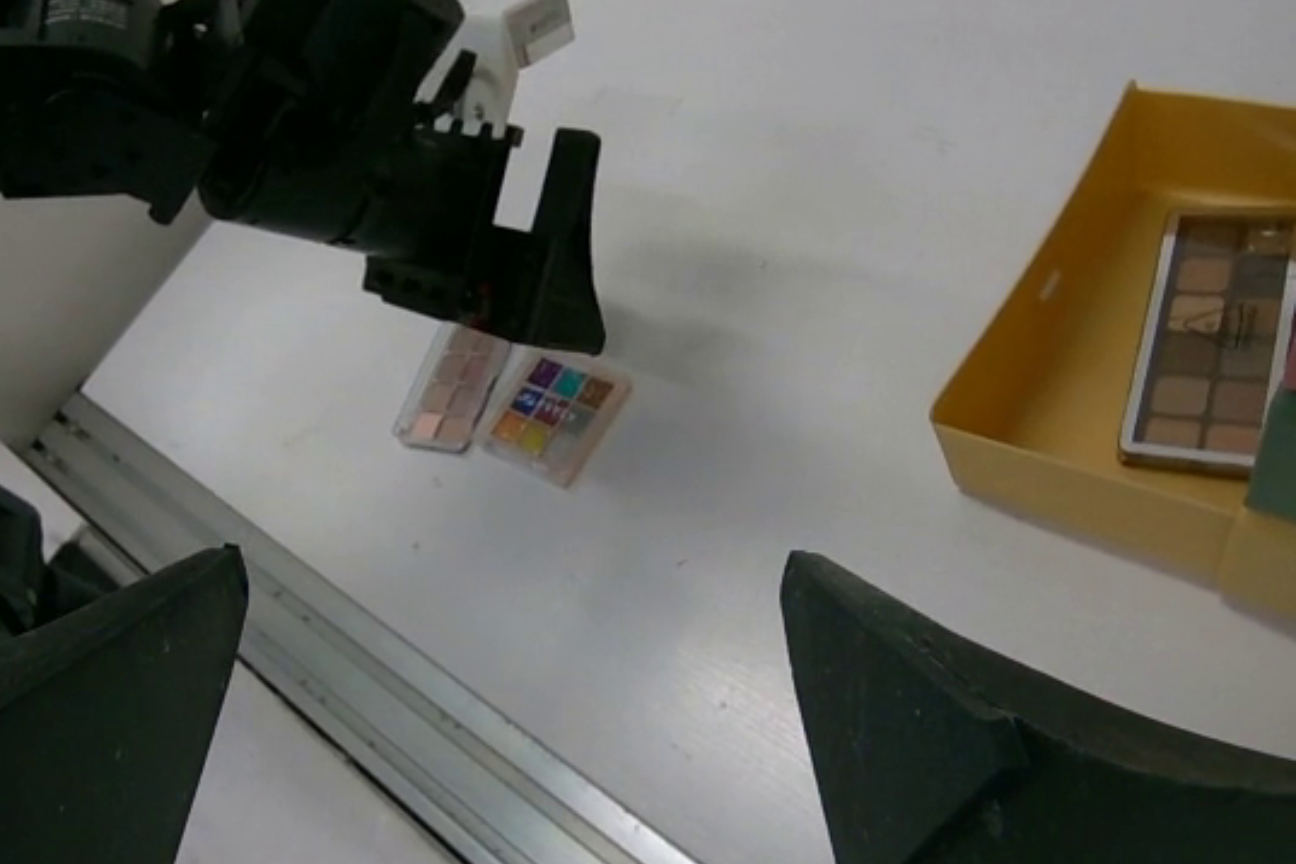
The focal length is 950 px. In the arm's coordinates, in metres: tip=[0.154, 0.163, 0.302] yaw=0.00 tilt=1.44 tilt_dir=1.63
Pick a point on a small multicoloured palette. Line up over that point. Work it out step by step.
Small multicoloured palette: pixel (558, 409)
Going straight down, the gripper lands at: (865, 852)
Offset right in the picture: about -0.128 m
Offset up in the picture: about 0.245 m
Picture right, in the arm's axes = (cos(yaw), sin(yaw)) = (cos(0.00), sin(0.00)) = (1.000, 0.000)
Picture up, in the arm's axes = (-sin(yaw), cos(yaw)) = (0.000, 1.000)
Move = offset right * picture right + offset up * picture up = -0.128 * (1.000, 0.000) + 0.245 * (0.000, 1.000) = (-0.128, 0.245) m
New position = tip + move = (0.154, 0.163) + (-0.128, 0.245) = (0.026, 0.408) m
Length of the move = sqrt((-0.128)^2 + 0.245^2) = 0.276 m
Lined up already (within 0.02 m)? 0.276 >= 0.02, so no
